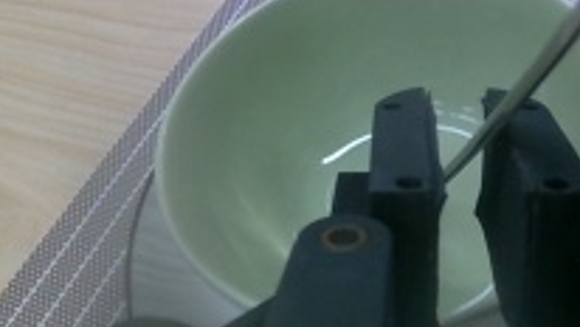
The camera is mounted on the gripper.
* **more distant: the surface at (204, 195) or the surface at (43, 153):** surface at (43, 153)
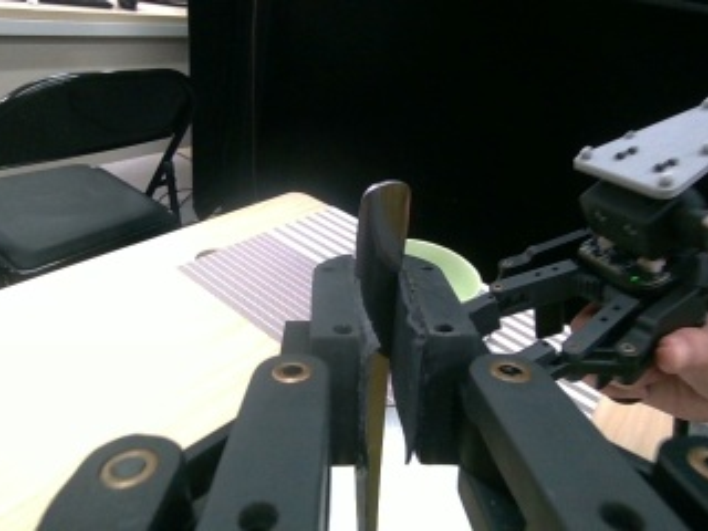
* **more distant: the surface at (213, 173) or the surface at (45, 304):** surface at (213, 173)
